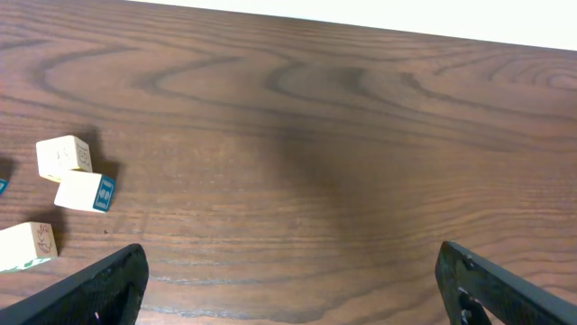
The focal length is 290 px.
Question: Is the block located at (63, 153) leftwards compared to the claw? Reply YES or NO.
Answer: YES

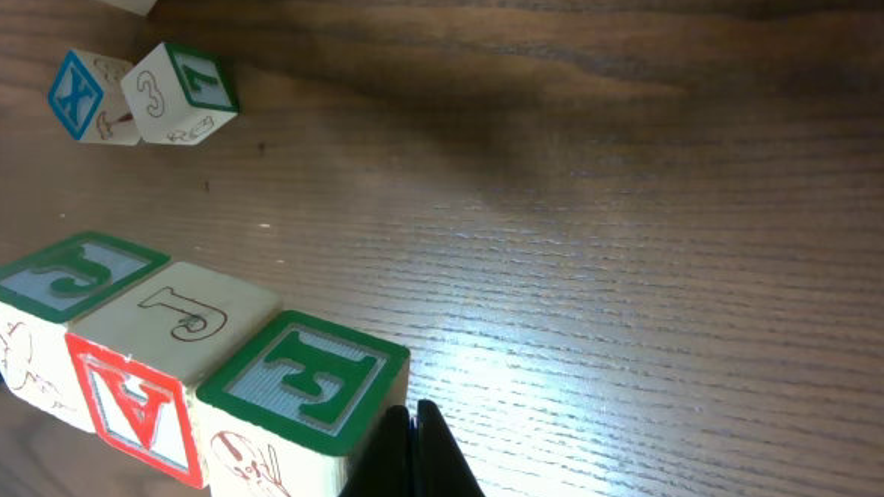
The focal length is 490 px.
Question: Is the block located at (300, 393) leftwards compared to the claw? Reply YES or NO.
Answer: YES

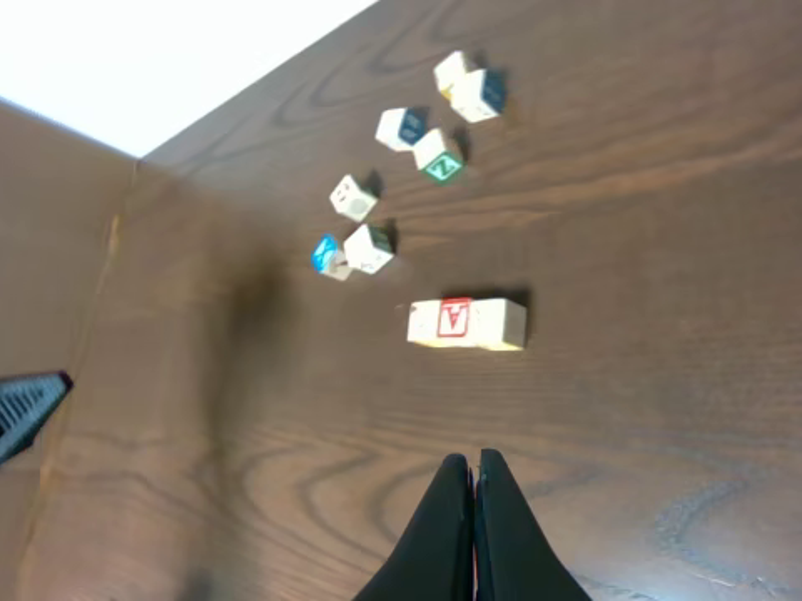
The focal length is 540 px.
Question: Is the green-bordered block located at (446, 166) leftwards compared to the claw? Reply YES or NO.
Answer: YES

